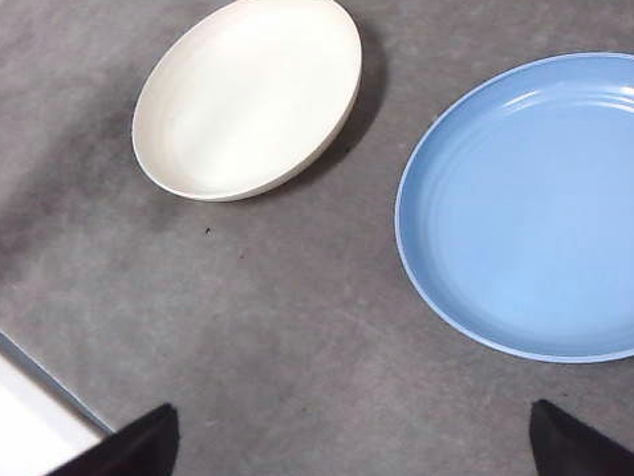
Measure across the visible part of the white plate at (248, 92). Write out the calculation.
Physical span ≈ 20.0 cm
Opposite edges: (146, 175), (352, 20)
Span in the image = √((352 - 146)² + (175 - 20)²) = 258 px
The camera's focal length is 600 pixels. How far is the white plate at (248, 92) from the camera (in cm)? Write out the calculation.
Depth = focal length × physical span / span in the image = 600 × 20.0 / 258 = 46.5 cm
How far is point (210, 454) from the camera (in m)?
0.376
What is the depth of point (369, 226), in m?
0.405
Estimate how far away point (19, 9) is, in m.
0.690
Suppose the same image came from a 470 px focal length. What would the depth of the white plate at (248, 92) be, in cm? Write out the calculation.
Depth = focal length × physical span / span in the image = 470 × 20.0 / 258 = 36.4 cm
